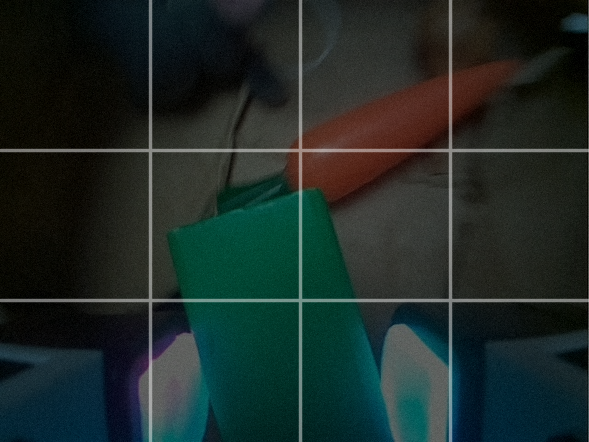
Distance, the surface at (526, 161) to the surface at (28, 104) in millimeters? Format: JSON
{"answer_mm": 237}
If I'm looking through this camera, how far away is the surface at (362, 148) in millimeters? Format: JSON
{"answer_mm": 113}
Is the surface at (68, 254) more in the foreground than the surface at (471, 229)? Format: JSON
{"answer": false}
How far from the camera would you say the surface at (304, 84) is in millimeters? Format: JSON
{"answer_mm": 144}
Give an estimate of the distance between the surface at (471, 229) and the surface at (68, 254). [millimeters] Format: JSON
{"answer_mm": 194}
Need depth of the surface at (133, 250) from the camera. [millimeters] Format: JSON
{"answer_mm": 147}
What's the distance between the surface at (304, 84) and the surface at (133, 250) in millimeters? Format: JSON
{"answer_mm": 115}
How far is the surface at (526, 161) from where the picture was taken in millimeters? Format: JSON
{"answer_mm": 125}
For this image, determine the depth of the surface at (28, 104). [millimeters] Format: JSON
{"answer_mm": 140}
